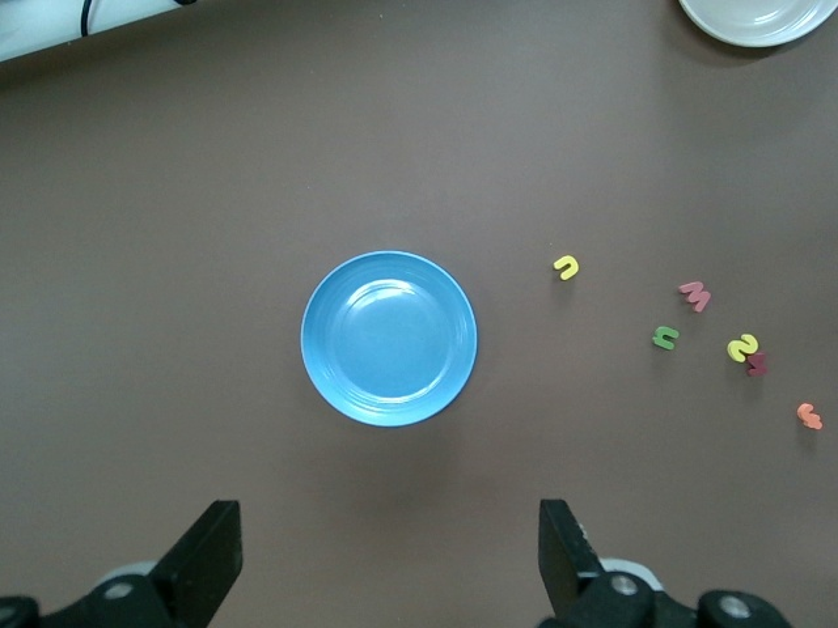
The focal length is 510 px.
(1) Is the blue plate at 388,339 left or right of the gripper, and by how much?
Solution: Left 3.1 centimetres
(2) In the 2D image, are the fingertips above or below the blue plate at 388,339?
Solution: Below
